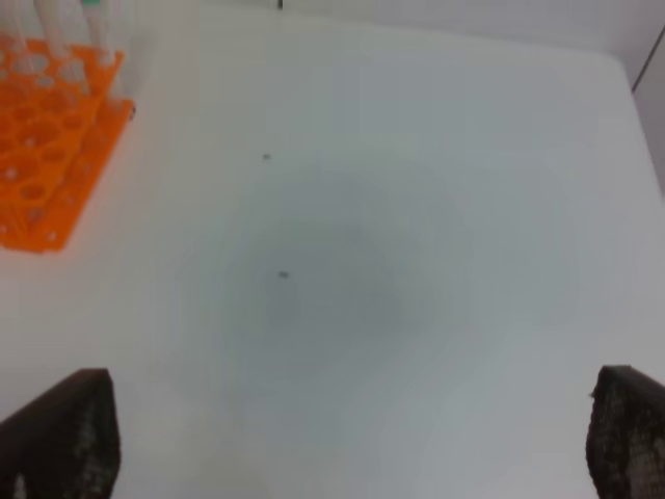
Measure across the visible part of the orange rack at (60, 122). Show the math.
Real size ≈ 14.2 cm
Edge pixels: (67, 58), (67, 241)
Apparent size = 241 - 58 = 183 px
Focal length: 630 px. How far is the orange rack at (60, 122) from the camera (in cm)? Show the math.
Depth = focal length × real size / apparent size = 630 × 14.2 / 183 = 48.9 cm
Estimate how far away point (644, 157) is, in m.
0.583
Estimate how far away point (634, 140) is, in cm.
59.5
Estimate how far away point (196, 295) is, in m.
0.444
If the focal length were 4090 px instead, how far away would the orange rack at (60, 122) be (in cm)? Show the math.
Depth = focal length × real size / apparent size = 4090 × 14.2 / 183 = 317.4 cm
